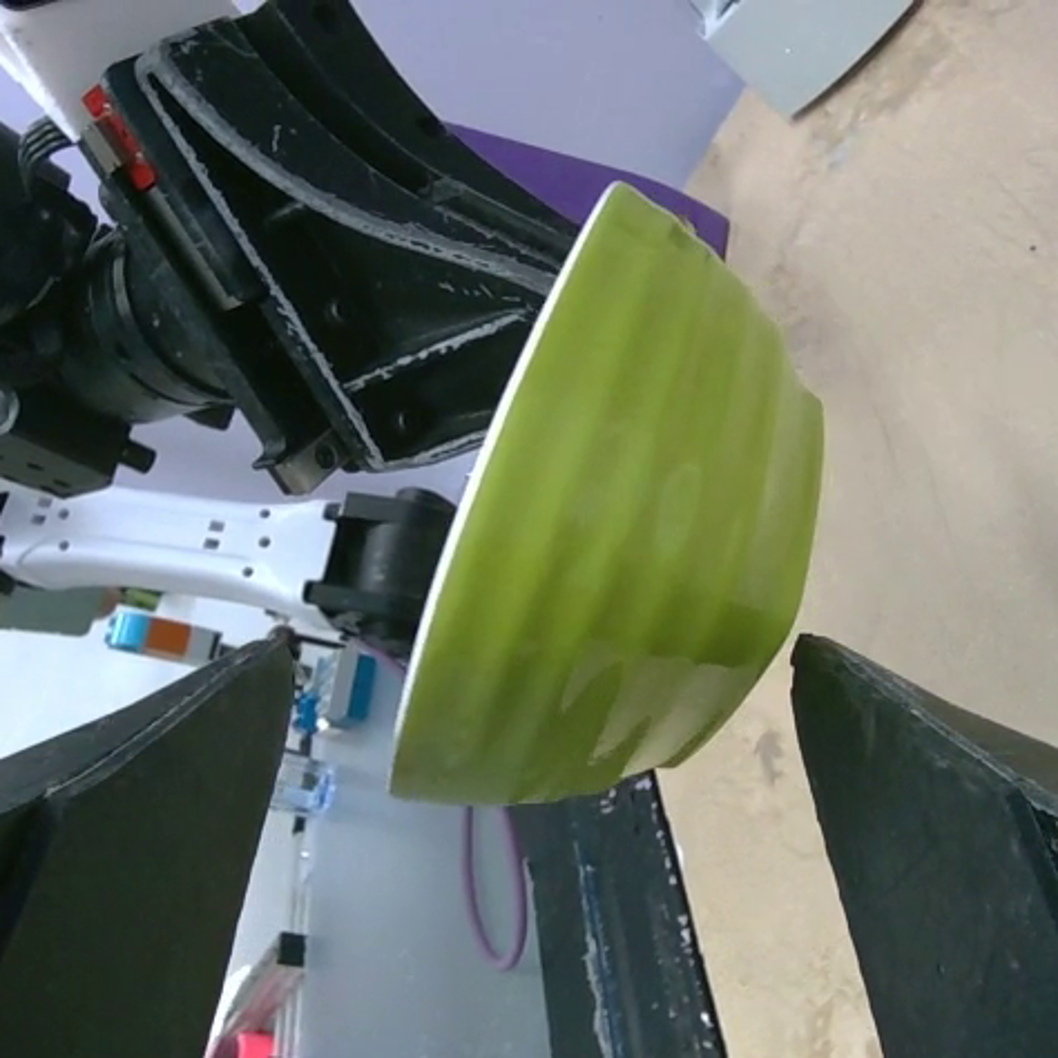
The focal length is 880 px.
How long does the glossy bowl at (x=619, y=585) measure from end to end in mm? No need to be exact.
roughly 83 mm
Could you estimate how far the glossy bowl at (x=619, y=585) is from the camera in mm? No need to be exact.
roughly 108 mm
